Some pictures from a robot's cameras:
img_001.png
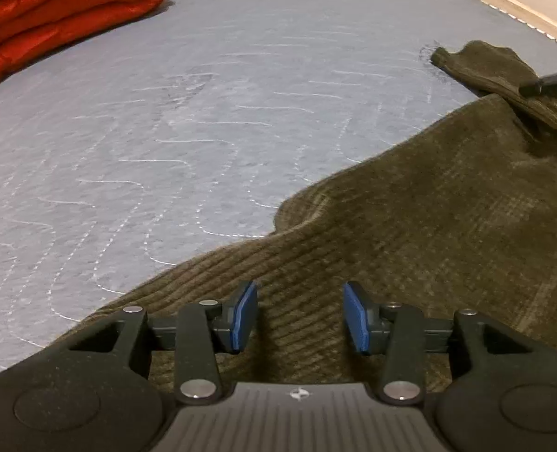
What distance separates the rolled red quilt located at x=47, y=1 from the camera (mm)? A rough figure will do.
478
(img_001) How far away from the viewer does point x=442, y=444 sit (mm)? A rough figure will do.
45
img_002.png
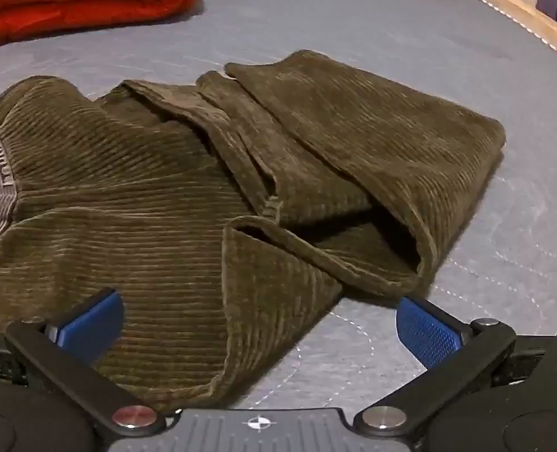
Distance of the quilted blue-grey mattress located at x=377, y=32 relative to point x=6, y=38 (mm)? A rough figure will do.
788
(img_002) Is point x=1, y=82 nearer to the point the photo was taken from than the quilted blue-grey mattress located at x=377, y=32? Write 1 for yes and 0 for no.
1
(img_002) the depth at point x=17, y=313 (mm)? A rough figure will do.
271
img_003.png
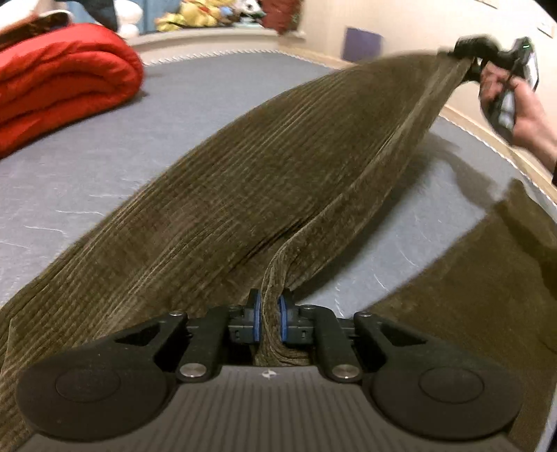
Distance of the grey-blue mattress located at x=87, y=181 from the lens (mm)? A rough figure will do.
285
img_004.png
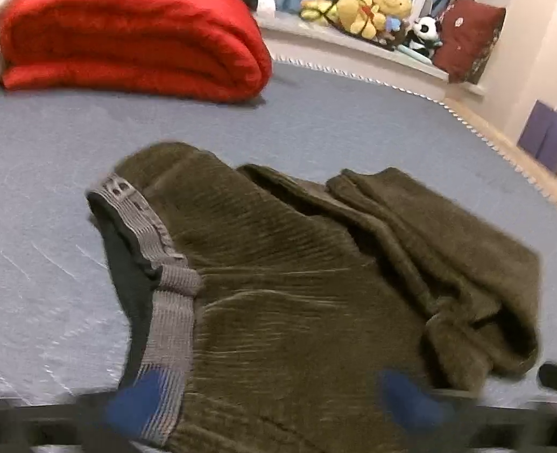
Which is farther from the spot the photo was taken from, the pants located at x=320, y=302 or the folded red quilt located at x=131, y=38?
folded red quilt
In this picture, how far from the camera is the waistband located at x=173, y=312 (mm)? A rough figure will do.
314
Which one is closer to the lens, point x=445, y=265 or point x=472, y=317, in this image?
point x=472, y=317
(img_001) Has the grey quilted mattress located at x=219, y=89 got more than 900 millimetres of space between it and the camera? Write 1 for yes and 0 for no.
0
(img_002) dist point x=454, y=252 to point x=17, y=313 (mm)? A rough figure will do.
363
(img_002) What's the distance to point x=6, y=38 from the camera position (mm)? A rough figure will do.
713
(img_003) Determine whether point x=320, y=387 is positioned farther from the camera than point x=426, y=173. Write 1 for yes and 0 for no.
0
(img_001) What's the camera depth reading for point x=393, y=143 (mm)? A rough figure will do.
353
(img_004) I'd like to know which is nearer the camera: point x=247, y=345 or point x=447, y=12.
point x=247, y=345
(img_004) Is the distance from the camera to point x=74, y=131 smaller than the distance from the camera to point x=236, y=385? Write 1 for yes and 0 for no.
0
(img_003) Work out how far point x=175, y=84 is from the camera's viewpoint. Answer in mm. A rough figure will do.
618
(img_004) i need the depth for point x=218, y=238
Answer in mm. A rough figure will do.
404
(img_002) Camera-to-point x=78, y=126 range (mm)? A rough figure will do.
387
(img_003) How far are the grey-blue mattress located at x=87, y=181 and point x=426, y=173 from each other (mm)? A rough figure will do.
516
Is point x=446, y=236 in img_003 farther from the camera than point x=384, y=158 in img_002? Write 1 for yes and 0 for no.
0
